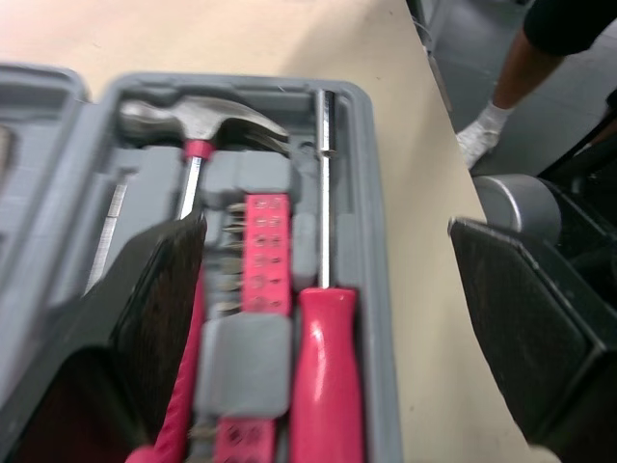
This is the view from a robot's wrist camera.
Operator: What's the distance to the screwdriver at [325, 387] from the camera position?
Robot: 4.1 in.
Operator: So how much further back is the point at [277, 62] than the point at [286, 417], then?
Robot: 4.1 in.
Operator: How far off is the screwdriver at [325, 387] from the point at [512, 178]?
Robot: 11.6 in.
